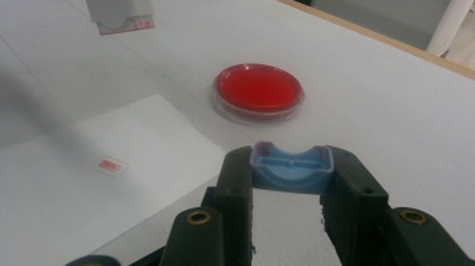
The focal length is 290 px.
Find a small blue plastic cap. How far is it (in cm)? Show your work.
Location: (295, 173)
Edges: (250, 165), (333, 171)
Apparent span = sqrt((333 - 250)^2 + (171 - 165)^2) = 83 px
Physical span: about 2.3 cm
Depth = focal length * physical span / apparent span = 290 * 2.3 / 83 = 8.0 cm
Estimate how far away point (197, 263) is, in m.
0.05
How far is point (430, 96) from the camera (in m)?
0.30
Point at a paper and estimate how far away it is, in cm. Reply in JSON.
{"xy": [60, 205], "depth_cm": 16.1}
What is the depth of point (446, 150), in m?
0.24
